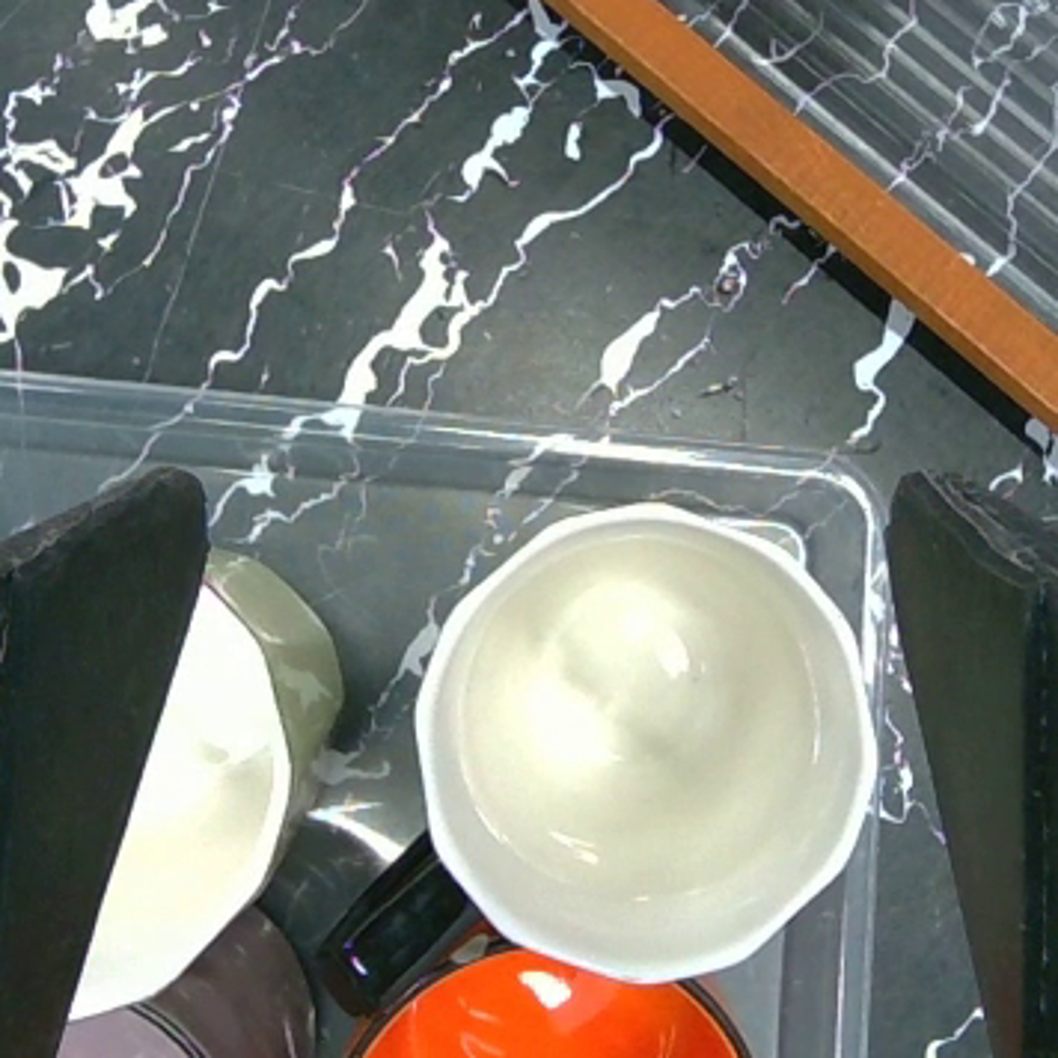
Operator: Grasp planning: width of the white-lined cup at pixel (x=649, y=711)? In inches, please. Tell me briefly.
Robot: I'd put it at 3.2 inches.
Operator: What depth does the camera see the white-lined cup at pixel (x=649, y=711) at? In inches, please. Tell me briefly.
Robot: It's 9.1 inches away.
